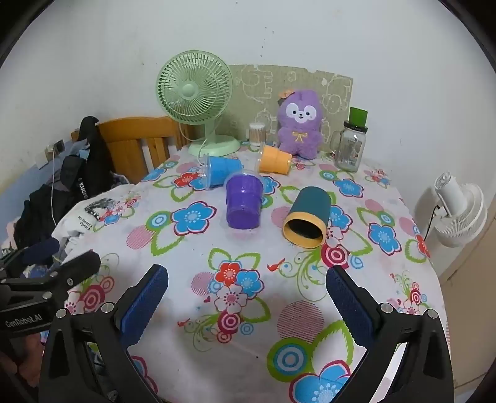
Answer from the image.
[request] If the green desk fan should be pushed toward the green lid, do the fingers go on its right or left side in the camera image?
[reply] left
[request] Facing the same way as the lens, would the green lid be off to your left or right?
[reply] right
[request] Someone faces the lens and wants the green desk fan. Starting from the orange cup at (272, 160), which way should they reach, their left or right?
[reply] right
